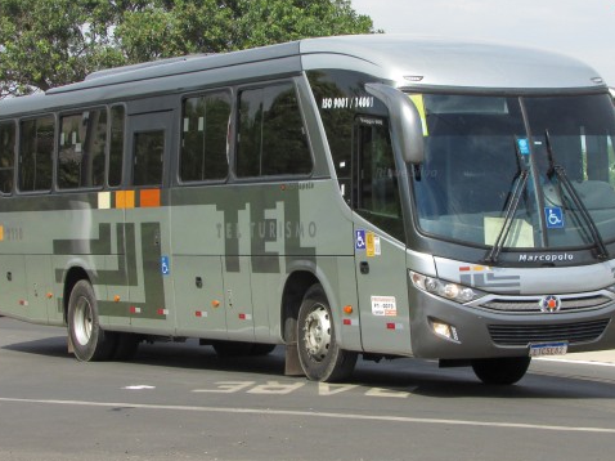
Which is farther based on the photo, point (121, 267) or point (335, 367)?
point (121, 267)

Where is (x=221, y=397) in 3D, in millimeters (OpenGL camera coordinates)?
(-859, -1673, -13763)

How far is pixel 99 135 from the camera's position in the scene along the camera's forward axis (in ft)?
61.1

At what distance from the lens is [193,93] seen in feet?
54.7

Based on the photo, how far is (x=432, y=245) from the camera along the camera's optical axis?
12.8 meters

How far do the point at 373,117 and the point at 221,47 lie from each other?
3881cm

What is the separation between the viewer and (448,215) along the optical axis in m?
12.9

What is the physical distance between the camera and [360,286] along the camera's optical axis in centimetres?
1370

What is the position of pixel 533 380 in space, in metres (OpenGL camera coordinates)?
(2.60, -1.72, -15.70)

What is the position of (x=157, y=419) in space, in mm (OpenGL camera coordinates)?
(-1304, -1640, -11942)

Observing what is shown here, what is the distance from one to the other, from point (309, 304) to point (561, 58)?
3720mm

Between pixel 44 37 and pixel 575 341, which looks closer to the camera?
pixel 575 341

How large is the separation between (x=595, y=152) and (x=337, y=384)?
3.64 metres

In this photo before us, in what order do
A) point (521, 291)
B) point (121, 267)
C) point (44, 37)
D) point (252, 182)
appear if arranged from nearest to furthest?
point (521, 291) < point (252, 182) < point (121, 267) < point (44, 37)

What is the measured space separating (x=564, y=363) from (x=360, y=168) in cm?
616

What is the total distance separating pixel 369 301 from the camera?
44.6 feet

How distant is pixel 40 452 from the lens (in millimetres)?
10062

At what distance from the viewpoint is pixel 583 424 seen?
11404 millimetres

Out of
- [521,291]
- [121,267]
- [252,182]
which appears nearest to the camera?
[521,291]

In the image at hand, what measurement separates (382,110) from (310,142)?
1.35 m

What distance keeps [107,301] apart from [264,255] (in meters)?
3.89

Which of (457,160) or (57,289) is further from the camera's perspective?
(57,289)

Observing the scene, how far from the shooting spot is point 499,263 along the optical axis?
1279cm
